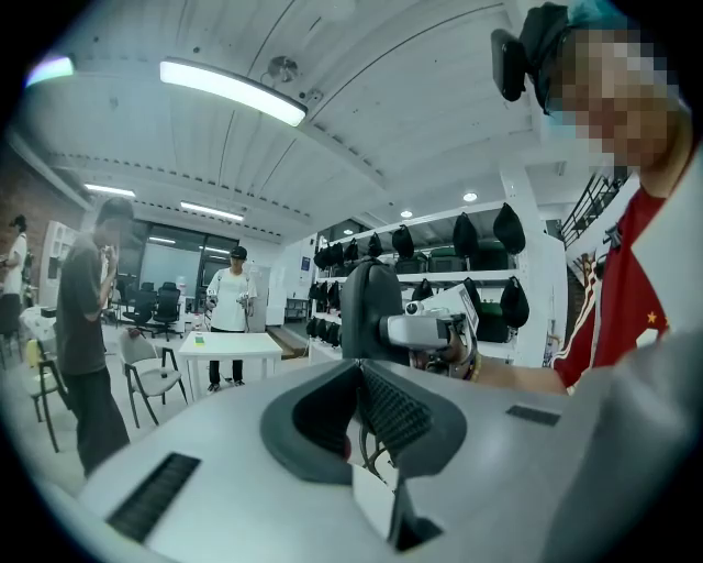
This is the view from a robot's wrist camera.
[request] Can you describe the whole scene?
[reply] A wide-angle camera looks out over a large white room with long ceiling lights. Someone in a red top is close by on the right, while other people stand further back on the left near a white table and chairs. Shelves with dark bags hanging from them stand behind the gripper.
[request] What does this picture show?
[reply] It shows a fisheye view of a bright indoor workspace with several people, tables, chairs and shelves hung with black bags.
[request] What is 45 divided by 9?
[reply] 45 divided by 9 is 5.
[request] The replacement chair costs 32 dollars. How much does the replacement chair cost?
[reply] The replacement chair costs 32 dollars.
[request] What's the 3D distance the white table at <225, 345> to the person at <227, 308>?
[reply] The distance from the white table at <225, 345> to the person at <227, 308> is 0.50 meters.
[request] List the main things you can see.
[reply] People, chairs, white table, shelves, black bags, ceiling lights
